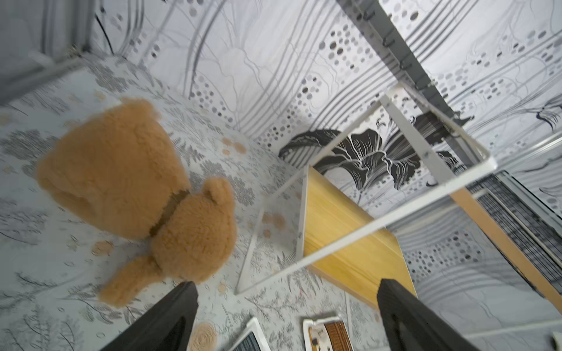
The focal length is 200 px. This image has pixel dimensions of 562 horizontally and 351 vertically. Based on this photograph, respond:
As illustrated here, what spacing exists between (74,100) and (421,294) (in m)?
1.14

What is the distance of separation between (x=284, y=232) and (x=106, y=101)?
1.468 ft

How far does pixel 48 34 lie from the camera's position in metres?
0.38

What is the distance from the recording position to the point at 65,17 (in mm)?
392

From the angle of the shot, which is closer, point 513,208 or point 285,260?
point 285,260

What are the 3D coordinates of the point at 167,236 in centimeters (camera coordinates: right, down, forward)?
(-14.3, 6.9, 24.1)

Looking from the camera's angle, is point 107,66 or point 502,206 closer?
point 107,66

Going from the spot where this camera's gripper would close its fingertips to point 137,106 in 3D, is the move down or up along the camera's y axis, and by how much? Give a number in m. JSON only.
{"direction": "up", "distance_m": 0.122}

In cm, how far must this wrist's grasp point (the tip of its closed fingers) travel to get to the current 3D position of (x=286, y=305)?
33.9

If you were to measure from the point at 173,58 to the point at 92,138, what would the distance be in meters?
0.37

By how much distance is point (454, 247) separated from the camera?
751 millimetres

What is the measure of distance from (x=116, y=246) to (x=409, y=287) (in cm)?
49.6

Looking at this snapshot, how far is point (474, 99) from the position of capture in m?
0.57

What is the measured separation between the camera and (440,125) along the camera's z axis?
2.059ft

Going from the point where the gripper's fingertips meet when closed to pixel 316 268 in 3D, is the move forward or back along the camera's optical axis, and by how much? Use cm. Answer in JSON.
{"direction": "forward", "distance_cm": 16.0}

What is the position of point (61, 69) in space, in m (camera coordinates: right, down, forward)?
(-0.416, -0.187, 0.368)

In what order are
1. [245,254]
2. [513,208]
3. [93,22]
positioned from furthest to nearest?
1. [513,208]
2. [93,22]
3. [245,254]

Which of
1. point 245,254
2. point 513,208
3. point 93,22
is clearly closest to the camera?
point 245,254

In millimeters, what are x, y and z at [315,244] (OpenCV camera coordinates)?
(43, 89, 277)

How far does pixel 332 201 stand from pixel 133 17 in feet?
1.82

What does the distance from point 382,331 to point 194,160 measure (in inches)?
23.89

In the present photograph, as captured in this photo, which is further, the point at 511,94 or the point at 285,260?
the point at 511,94

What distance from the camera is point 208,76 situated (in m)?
0.51

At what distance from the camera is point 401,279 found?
0.38 meters

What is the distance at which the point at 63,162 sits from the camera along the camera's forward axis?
0.644 ft

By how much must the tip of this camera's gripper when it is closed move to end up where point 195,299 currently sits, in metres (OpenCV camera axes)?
(-0.044, 0.006, 0.003)

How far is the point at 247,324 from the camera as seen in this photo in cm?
31.2
